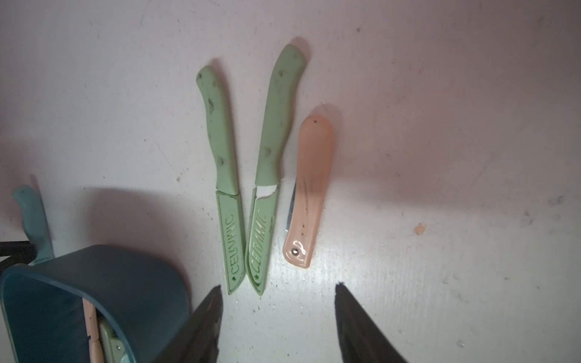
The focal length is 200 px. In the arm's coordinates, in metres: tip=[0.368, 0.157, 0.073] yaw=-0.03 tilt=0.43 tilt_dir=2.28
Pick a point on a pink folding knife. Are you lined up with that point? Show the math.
Pink folding knife: at (310, 189)
Going straight down, the gripper lands at: (306, 245)
Offset right in the image ≈ 0.002 m
Offset up in the image ≈ 0.039 m
Image right, in the arm's axes = (cos(yaw), sin(yaw)) = (cos(-0.03), sin(-0.03)) = (1.000, -0.030)
Image up, in the arm's axes = (-sin(yaw), cos(yaw)) = (0.030, 1.000)
Move = offset right × image right + offset up × image up = 0.002 × (1.000, -0.030) + 0.039 × (0.030, 1.000) = (0.003, 0.039) m
Target = tip + move = (0.368, 0.157) + (0.003, 0.039) = (0.371, 0.196) m
Length of the move = √(0.003² + 0.039²) = 0.039 m
Lined up (within 0.02 m)? 0.039 ≥ 0.02, so no
